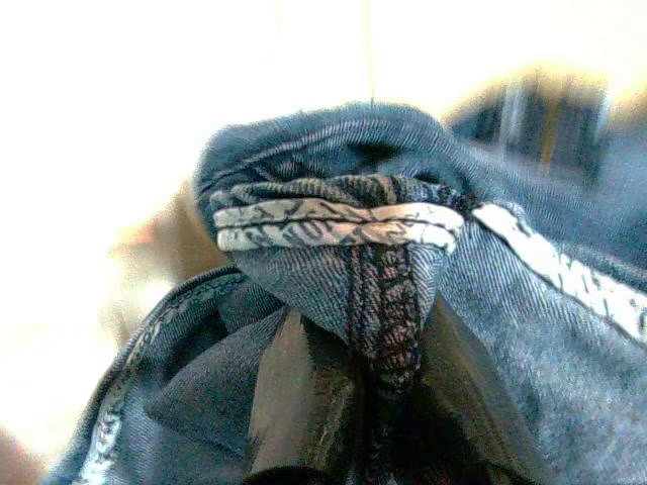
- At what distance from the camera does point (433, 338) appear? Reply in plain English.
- Close to 6.3 cm.
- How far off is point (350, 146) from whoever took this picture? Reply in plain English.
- Roughly 8.4 cm.
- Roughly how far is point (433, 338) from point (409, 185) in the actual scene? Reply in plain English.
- 2.6 cm
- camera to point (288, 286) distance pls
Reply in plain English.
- It's roughly 6.8 cm from the lens.
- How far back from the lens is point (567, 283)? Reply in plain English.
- Its depth is about 9.1 cm.
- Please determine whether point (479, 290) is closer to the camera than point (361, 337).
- No
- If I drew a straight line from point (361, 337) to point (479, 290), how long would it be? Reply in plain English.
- 4.0 cm
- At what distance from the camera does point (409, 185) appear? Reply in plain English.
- The camera is 7.1 cm from point (409, 185).
